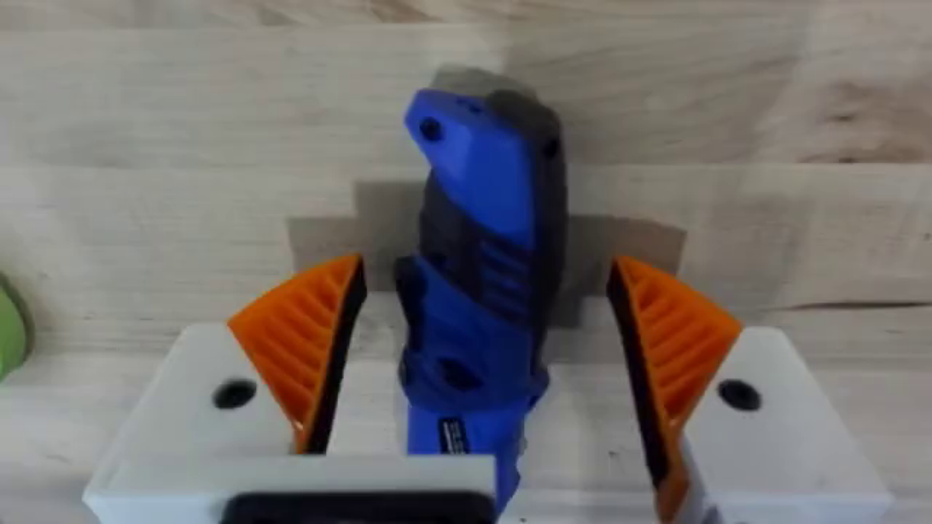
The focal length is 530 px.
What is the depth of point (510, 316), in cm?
17.8
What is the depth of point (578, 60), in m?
0.17
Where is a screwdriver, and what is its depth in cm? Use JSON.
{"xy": [481, 277], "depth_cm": 16.9}
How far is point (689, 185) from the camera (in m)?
0.19
